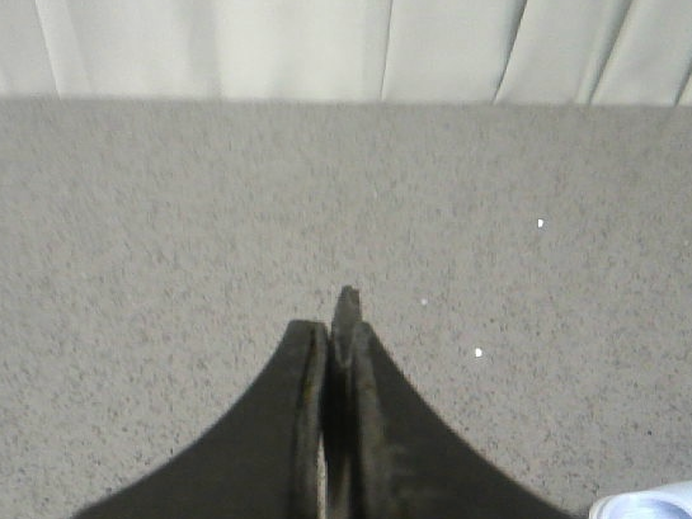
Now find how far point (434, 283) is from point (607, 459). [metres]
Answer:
about 0.158 metres
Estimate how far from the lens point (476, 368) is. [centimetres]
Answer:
about 41.7 centimetres
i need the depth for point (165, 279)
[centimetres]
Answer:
about 45.3 centimetres
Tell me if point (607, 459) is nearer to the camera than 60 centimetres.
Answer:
yes
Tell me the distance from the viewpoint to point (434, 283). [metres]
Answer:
about 0.465 metres
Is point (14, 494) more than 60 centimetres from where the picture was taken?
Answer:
no
